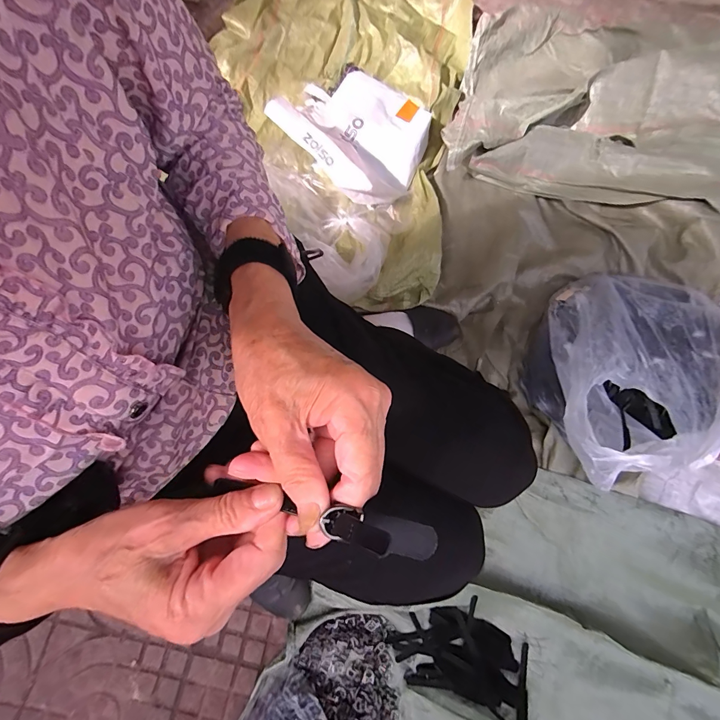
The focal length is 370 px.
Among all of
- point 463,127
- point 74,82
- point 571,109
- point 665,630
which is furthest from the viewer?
point 571,109

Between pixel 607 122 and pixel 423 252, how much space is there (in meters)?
0.563

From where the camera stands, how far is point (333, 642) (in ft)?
2.092

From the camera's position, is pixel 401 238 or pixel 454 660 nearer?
pixel 454 660

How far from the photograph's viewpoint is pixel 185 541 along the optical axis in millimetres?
195

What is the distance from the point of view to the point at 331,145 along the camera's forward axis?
0.690 meters

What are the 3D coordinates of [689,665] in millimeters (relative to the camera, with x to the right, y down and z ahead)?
(514, 476, 574)

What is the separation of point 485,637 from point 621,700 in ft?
0.753

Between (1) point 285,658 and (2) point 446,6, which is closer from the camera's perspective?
(1) point 285,658

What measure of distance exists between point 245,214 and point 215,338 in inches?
4.37

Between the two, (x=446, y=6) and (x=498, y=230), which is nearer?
(x=498, y=230)

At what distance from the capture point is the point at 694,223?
76.6cm

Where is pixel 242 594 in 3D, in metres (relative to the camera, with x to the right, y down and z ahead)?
(-0.060, 0.119, 0.187)

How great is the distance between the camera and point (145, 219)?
20.8 centimetres

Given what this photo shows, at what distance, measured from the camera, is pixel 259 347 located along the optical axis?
199 millimetres

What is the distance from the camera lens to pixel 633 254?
0.786 meters

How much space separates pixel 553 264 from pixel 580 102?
1.256 feet

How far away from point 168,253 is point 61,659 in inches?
31.36

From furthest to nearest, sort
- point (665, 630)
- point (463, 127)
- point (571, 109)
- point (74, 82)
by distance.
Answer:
point (571, 109) → point (463, 127) → point (665, 630) → point (74, 82)

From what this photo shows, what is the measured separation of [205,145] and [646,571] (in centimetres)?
87.0

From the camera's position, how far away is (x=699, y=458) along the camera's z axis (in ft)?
1.690

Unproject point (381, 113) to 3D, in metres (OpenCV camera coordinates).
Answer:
(0.048, -0.538, 0.804)

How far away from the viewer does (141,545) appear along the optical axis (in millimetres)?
186
